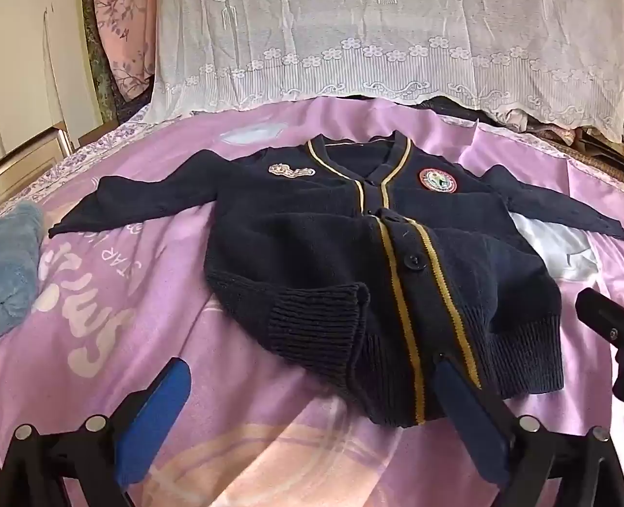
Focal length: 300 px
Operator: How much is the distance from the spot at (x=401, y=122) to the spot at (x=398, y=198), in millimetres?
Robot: The distance is about 365 mm.
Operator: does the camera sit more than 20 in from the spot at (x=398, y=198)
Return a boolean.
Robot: False
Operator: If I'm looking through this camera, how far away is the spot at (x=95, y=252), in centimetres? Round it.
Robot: About 27 cm.
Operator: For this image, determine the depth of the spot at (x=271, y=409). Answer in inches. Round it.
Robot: The spot at (x=271, y=409) sits about 6 in away.
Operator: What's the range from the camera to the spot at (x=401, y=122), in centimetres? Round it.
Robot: Close to 57 cm.
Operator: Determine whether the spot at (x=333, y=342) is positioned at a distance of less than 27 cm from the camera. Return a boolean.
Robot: True
